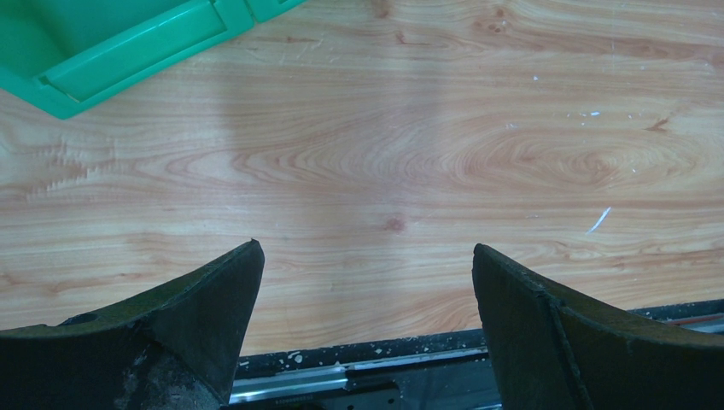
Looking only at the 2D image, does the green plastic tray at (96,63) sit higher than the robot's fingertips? Yes.
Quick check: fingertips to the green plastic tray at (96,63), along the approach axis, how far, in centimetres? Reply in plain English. The axial distance from the jaws to the green plastic tray at (96,63) is 9 centimetres.
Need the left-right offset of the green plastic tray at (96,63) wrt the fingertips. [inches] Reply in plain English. Seen from the wrist camera, the green plastic tray at (96,63) is offset from the fingertips by 5 inches left.
